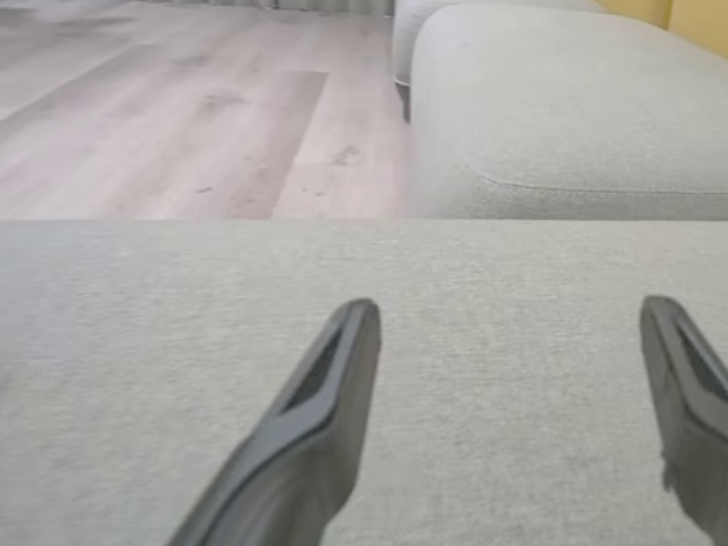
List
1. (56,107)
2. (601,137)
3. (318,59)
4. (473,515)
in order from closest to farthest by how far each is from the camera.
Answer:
(473,515) < (601,137) < (56,107) < (318,59)

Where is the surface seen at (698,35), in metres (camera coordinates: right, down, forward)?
(0.711, -0.513, 1.307)

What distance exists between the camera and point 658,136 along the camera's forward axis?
0.628 m

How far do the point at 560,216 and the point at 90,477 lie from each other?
1.491 feet

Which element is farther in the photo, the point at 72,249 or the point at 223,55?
the point at 223,55

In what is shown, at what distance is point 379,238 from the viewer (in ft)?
1.268

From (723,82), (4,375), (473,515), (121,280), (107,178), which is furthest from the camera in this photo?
(107,178)

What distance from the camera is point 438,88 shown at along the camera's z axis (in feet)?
2.904

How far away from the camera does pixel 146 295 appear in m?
0.333

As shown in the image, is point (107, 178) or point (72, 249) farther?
point (107, 178)

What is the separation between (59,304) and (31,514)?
0.129 metres

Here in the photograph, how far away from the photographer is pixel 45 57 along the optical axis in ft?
7.777

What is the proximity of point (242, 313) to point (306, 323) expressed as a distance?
0.102 feet

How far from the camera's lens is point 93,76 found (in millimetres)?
2179

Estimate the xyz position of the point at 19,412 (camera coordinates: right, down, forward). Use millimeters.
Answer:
(-120, 50, 264)

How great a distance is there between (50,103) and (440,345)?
1.891 metres

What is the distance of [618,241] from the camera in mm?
373

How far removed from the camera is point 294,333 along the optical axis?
0.298m

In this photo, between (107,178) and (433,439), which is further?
(107,178)

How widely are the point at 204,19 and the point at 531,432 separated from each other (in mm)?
3169

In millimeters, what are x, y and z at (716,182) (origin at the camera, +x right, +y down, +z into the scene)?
(331, -86, 577)

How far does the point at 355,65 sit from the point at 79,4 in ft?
5.150

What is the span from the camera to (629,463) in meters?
0.216
